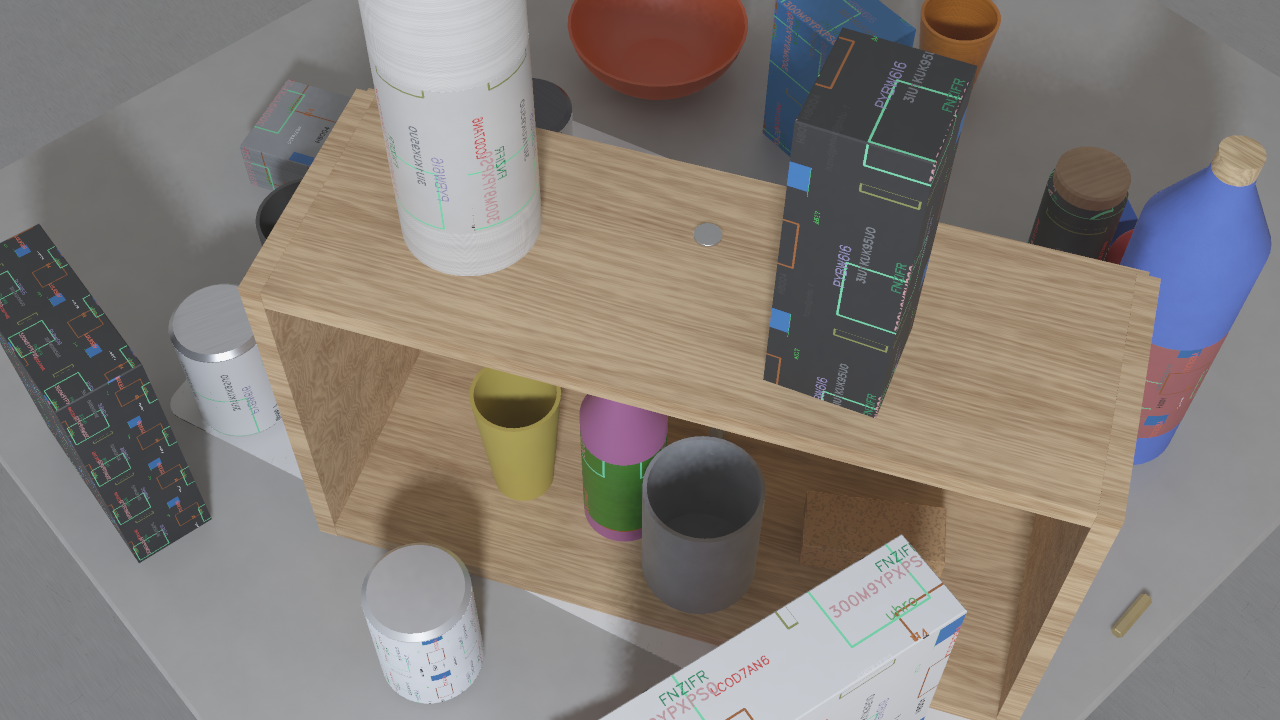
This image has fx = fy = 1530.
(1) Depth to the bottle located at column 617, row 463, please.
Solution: Roughly 1059 millimeters.
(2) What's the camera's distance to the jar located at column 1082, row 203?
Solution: 1197 millimeters.
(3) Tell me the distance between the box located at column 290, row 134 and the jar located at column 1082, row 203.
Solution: Close to 674 millimeters.
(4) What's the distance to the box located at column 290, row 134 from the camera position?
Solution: It's about 1345 millimeters away.
